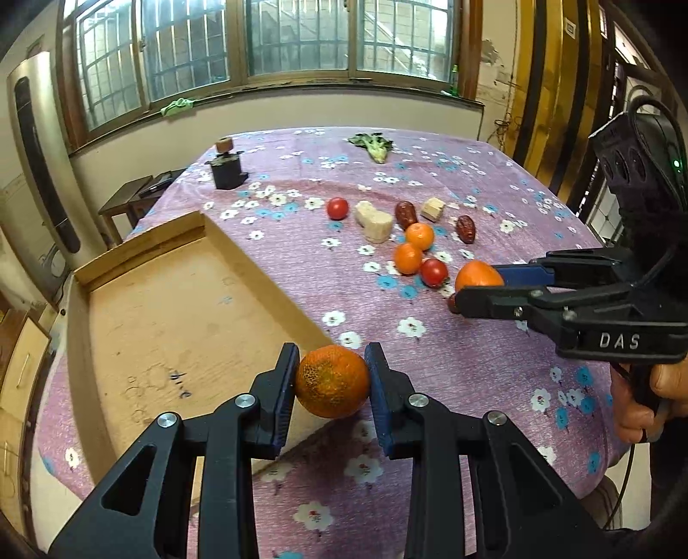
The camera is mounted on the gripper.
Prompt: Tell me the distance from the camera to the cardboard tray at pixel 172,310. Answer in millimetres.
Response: Depth: 234 mm.

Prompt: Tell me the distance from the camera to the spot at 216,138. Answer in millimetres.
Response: Depth: 1229 mm.

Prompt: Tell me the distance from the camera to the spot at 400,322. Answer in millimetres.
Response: Depth: 238 mm.

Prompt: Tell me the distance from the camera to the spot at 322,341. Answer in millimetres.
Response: Depth: 191 mm.

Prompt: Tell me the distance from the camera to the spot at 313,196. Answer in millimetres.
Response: Depth: 393 mm.

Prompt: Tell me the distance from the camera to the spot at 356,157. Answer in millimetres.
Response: Depth: 528 mm.

